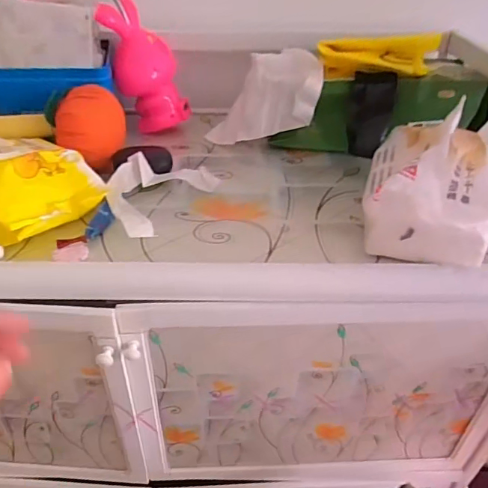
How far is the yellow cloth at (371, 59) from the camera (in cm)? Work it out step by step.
Opposite edges: (318, 54), (439, 48)
Real size ≈ 12.6 cm
Size in the image = √((439 - 318)² + (54 - 48)²) = 121 px
Focal length ≈ 460 px
Distance from the camera = focal length · real size / size in the image = 460 · 12.6 / 121 = 47.9 cm
